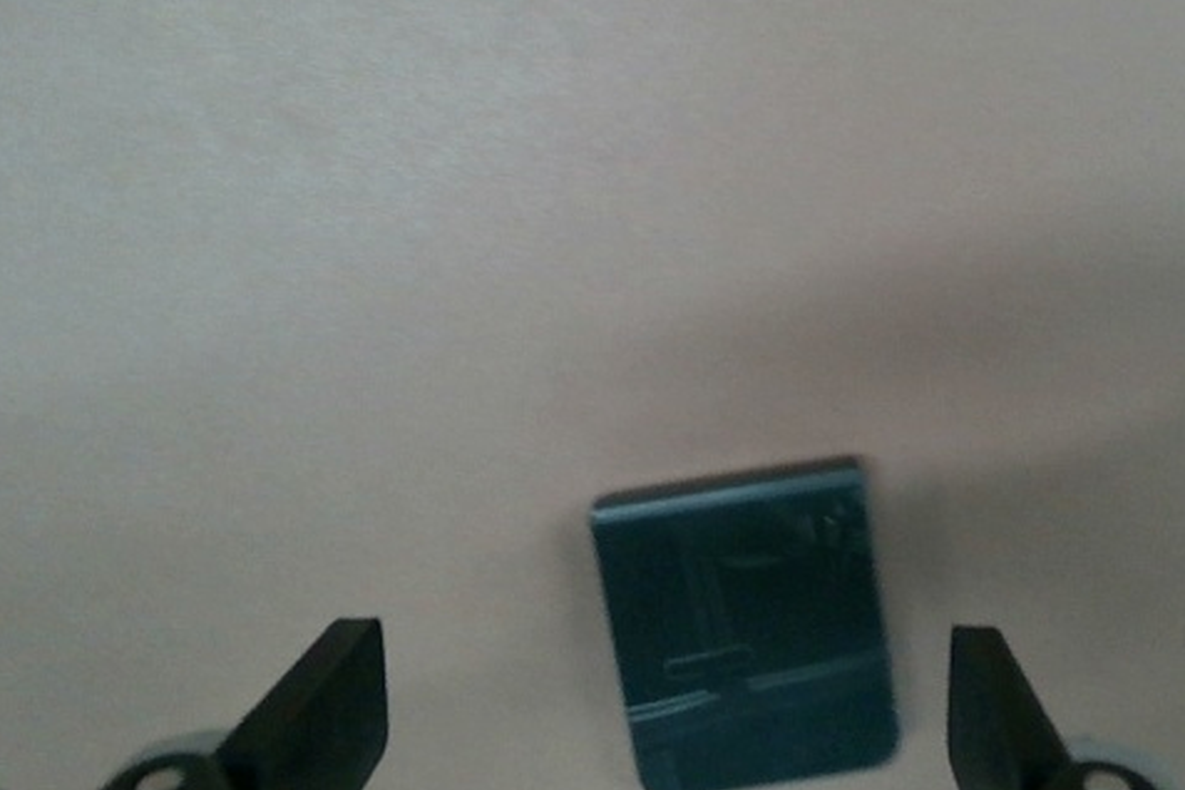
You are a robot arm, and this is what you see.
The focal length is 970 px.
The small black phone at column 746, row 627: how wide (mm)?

Around 69 millimeters, I'd say.

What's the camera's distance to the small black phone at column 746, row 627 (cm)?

It's 24.9 centimeters away.

